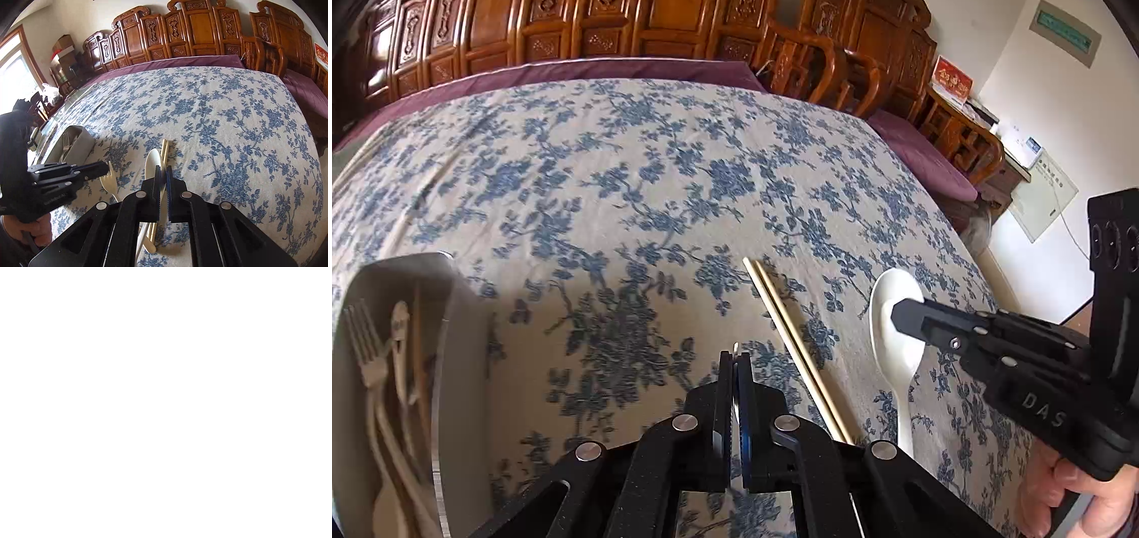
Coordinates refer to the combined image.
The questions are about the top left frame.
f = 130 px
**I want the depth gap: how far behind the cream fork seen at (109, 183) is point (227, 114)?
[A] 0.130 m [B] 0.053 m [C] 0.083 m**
C

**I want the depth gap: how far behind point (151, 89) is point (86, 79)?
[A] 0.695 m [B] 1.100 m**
B

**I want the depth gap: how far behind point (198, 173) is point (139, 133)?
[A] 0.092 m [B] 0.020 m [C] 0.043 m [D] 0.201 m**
A

